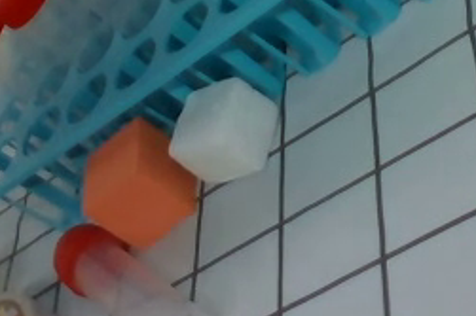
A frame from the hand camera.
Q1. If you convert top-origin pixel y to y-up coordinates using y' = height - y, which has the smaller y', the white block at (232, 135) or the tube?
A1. the tube

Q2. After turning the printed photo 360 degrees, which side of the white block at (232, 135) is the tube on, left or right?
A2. left

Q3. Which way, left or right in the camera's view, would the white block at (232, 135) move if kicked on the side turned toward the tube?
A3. right

